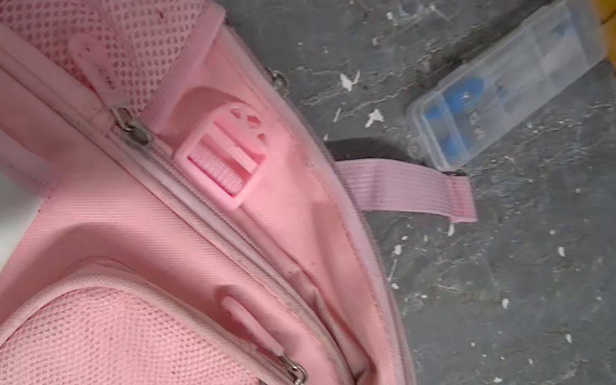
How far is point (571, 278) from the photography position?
327 mm

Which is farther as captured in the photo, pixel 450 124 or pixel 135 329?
pixel 450 124

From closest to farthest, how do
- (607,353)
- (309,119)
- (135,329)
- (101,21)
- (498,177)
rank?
1. (135,329)
2. (101,21)
3. (309,119)
4. (498,177)
5. (607,353)

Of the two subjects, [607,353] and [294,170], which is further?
[607,353]

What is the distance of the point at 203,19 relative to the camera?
187mm

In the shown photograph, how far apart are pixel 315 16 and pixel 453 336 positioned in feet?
0.64

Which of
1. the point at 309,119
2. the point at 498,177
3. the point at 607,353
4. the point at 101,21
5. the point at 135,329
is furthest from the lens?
the point at 607,353

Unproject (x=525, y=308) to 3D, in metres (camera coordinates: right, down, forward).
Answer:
(0.137, 0.072, 0.314)

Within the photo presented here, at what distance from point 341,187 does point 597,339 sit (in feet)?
0.82

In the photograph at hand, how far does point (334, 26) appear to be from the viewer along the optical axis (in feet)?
0.85

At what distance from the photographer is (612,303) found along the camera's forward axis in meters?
0.34

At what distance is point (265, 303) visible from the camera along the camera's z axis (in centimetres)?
18.8

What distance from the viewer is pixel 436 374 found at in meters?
0.29

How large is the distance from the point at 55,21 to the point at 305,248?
12.9 centimetres

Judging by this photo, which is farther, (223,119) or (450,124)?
(450,124)

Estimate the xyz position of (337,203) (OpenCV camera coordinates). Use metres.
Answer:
(0.011, 0.005, 0.196)

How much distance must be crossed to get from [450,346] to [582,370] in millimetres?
109

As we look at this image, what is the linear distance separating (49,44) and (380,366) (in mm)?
174

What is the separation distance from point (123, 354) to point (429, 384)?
20.3 cm

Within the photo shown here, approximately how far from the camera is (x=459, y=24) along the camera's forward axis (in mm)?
288

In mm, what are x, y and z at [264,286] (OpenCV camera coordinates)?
(-19, 37, 188)

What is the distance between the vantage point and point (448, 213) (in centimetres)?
27.5

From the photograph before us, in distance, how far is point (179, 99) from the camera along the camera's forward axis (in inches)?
7.23
